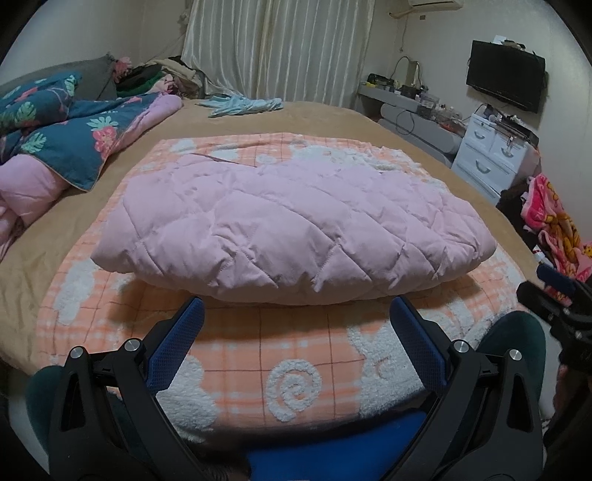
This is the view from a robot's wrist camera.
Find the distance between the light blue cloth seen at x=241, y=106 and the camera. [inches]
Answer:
43.5 in
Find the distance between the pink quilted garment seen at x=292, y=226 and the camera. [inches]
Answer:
9.2 in
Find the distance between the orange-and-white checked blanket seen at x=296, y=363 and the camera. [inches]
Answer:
9.0 in
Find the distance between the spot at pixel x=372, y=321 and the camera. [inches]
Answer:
10.8 in
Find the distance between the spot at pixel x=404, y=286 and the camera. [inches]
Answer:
10.2 in
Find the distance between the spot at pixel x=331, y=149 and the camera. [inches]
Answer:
29.2 in
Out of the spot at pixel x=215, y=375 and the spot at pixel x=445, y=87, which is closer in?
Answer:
the spot at pixel x=215, y=375
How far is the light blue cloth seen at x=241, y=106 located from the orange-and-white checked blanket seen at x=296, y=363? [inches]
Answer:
50.1 in
